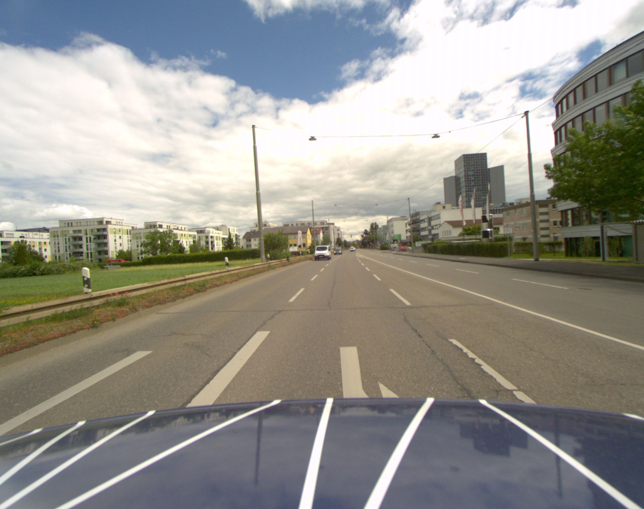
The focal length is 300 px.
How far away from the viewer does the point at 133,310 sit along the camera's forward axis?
766cm

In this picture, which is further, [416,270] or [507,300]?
[416,270]

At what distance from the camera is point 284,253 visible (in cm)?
2926

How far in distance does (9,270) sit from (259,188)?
7698 centimetres

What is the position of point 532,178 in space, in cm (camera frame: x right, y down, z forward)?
(1407, -508, 1925)

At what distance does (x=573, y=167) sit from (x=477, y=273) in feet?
25.8

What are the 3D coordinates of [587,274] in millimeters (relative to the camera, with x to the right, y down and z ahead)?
(11862, 870, 12886)

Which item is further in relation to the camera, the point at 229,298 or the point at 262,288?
the point at 262,288

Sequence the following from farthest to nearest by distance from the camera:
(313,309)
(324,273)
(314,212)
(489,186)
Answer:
(314,212) > (489,186) > (324,273) > (313,309)

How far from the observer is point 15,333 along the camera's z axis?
17.3 ft

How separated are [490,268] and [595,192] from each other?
673cm

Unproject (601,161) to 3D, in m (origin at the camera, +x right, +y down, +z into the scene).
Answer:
(14.00, -4.62, 14.32)

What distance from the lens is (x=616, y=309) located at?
7007 mm

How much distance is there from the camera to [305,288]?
12.5 meters

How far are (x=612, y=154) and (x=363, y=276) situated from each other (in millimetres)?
12681

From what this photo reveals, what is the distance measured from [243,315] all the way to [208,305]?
2.27 m

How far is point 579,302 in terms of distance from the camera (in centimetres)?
796

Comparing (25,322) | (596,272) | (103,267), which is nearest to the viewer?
(25,322)

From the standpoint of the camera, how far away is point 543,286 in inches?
426

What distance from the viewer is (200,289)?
10.5 metres

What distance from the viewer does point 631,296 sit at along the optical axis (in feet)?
27.6

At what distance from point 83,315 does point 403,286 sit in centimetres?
1007

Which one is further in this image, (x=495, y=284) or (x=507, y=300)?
(x=495, y=284)
